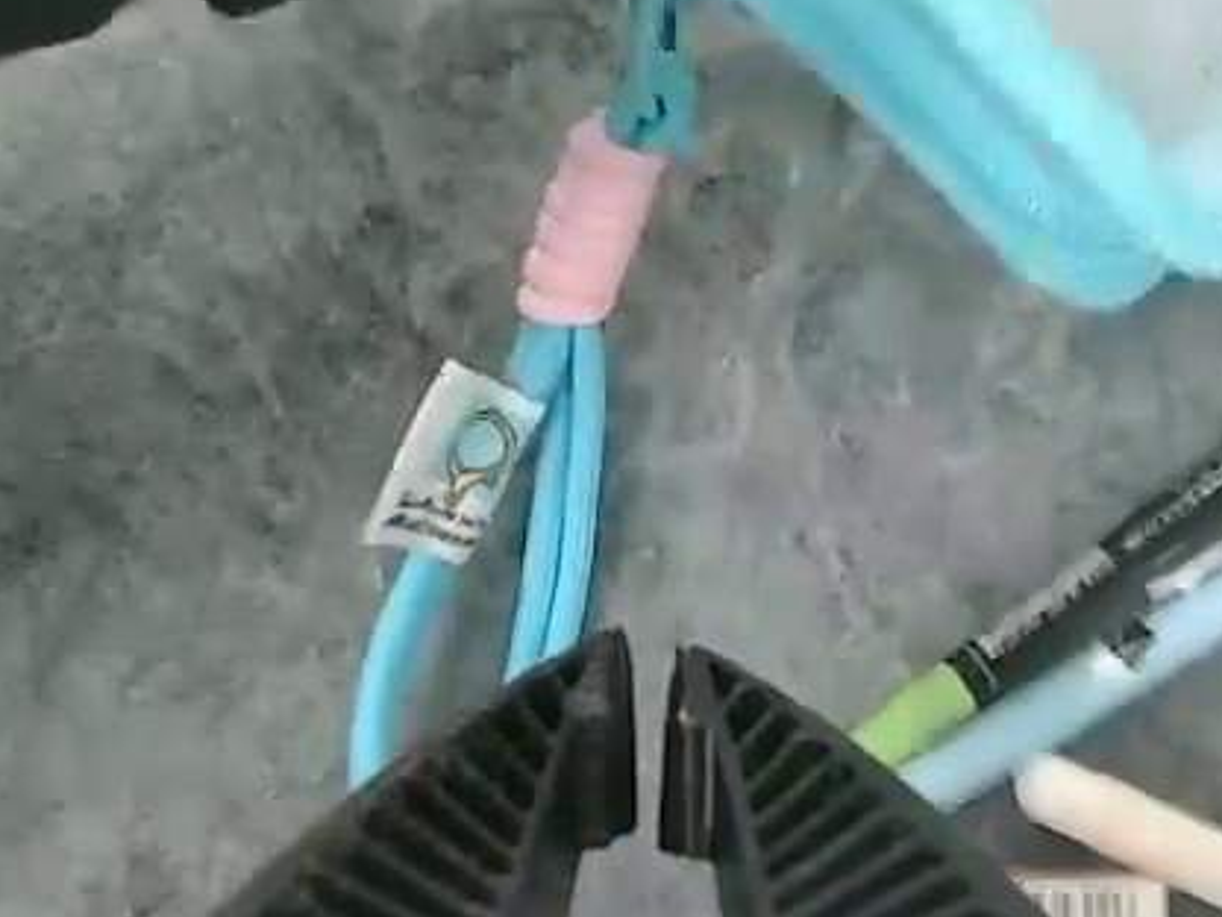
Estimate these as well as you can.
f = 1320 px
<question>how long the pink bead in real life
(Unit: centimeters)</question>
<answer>3.1 cm.</answer>
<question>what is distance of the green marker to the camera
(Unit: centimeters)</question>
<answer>23.7 cm.</answer>
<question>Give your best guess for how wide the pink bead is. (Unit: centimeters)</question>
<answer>1.7 cm.</answer>
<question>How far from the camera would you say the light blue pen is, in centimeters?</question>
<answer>23.7 cm.</answer>
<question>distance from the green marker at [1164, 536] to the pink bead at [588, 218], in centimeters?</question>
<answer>11.5 cm.</answer>
